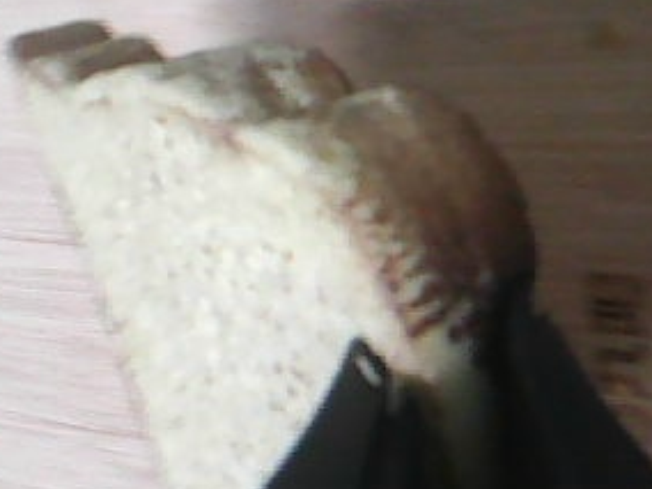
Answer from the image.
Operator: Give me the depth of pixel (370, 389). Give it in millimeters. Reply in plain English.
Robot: Looking through the camera, pixel (370, 389) is about 102 mm away.
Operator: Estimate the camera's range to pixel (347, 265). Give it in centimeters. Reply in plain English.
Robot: From the lens, pixel (347, 265) is about 10.9 cm away.
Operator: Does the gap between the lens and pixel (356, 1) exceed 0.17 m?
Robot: Yes.
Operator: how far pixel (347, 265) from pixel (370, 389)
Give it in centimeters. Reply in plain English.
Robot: The vector from pixel (347, 265) to pixel (370, 389) has a length of 1.3 cm.
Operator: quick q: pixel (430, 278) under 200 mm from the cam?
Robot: Yes.
